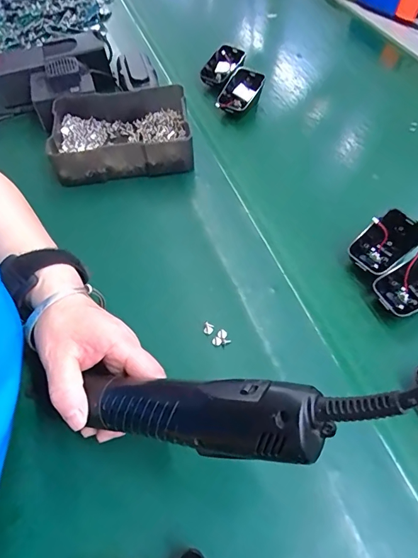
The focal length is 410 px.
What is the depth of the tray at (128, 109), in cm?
49.4
